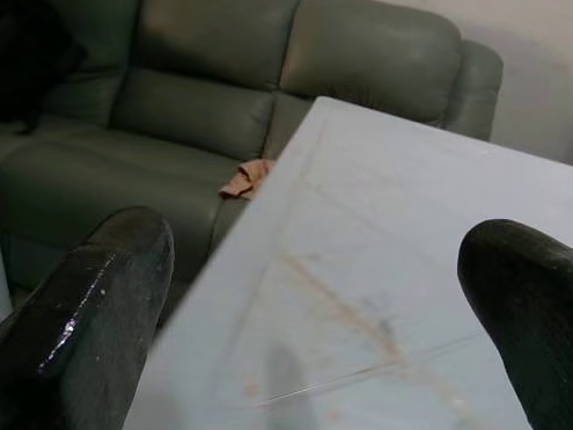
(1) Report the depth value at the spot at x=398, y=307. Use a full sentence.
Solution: The depth of the spot at x=398, y=307 is 30.4cm.
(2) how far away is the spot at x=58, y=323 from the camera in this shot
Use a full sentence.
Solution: The spot at x=58, y=323 has a depth from the camera of 6.2cm.
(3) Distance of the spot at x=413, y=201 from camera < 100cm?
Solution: yes
